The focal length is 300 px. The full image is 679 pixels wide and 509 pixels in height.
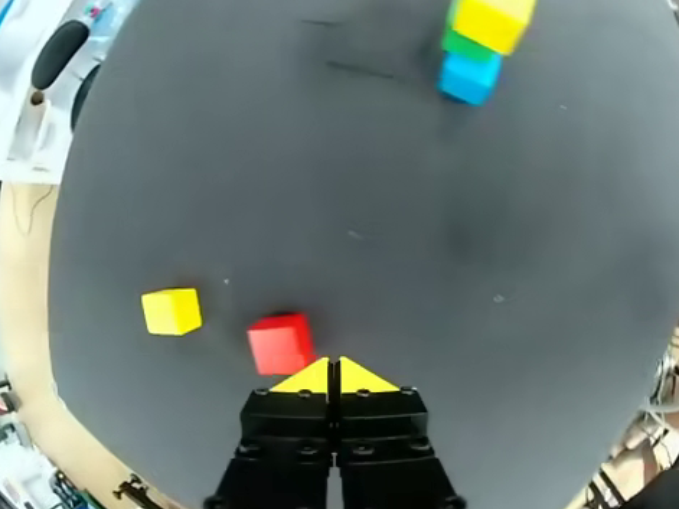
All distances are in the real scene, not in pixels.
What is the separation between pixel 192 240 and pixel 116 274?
0.340 feet

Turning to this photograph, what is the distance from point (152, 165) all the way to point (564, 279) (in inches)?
13.10

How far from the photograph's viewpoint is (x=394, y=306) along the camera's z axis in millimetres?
192

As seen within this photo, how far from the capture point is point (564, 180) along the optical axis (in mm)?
166

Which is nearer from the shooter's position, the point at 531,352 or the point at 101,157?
the point at 531,352

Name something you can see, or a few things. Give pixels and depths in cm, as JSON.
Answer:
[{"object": "loose yellow cube", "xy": [172, 310], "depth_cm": 18.5}]

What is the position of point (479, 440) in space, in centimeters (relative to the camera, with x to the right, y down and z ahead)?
(11.1, 14.7, 18.8)

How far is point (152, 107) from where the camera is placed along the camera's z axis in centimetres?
20.9

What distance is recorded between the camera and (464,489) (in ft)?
0.63

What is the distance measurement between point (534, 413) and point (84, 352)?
1.502 ft

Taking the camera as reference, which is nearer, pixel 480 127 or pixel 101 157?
pixel 480 127

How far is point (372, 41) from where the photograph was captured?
7.05 inches

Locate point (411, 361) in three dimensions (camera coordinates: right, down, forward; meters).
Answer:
(0.049, 0.072, 0.192)

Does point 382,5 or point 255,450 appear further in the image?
point 382,5

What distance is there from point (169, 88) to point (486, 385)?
349 mm

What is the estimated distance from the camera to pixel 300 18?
0.18 m

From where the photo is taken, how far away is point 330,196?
0.19 m

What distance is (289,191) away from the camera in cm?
19.6
